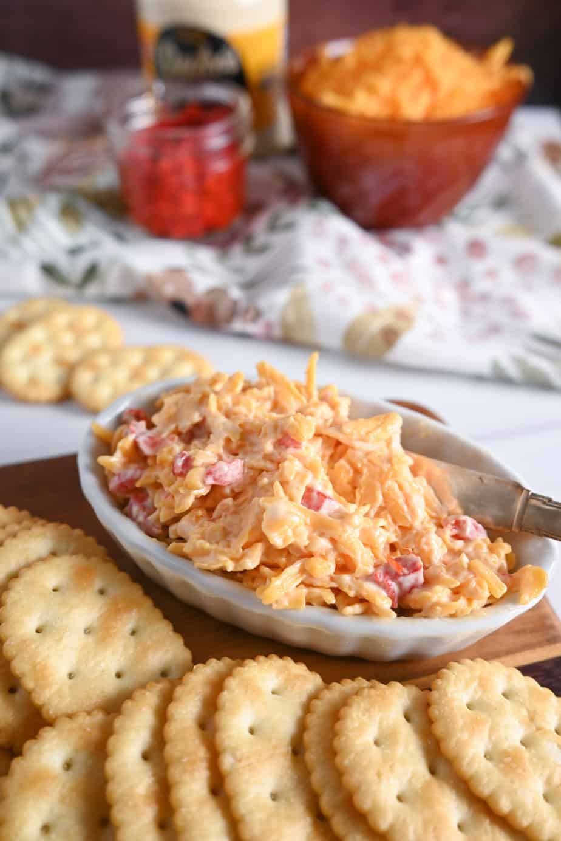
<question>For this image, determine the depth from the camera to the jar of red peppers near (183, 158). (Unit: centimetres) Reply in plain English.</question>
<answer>Roughly 54.9 cm from the viewpoint.</answer>
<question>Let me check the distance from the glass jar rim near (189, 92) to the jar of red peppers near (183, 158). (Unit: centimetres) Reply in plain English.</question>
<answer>Looks like 5.4 cm.</answer>
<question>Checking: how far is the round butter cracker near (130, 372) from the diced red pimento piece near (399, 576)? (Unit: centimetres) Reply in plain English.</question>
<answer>roughly 15.5 cm</answer>
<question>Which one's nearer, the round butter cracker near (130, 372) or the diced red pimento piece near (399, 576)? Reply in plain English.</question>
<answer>Looks like the diced red pimento piece.</answer>
